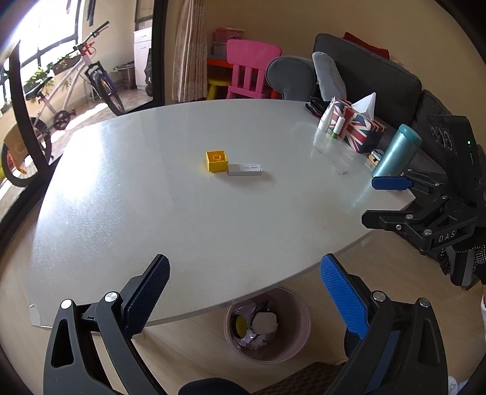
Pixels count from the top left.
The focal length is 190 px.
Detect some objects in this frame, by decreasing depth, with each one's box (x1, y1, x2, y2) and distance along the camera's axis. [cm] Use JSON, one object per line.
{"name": "pink plastic chair", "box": [227, 40, 282, 99], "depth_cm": 89.7}
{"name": "gray pillow", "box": [312, 52, 347, 101], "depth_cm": 58.9}
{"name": "white tube", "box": [318, 101, 334, 133], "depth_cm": 47.0}
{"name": "white tube", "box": [333, 116, 345, 135], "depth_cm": 43.0}
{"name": "pink trash can", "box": [224, 286, 311, 364], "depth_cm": 42.9}
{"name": "union jack tissue box", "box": [340, 111, 385, 153], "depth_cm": 40.7}
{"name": "small white box", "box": [228, 164, 262, 176], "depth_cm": 30.8}
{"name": "yellow toy block", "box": [206, 150, 228, 173], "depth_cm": 29.9}

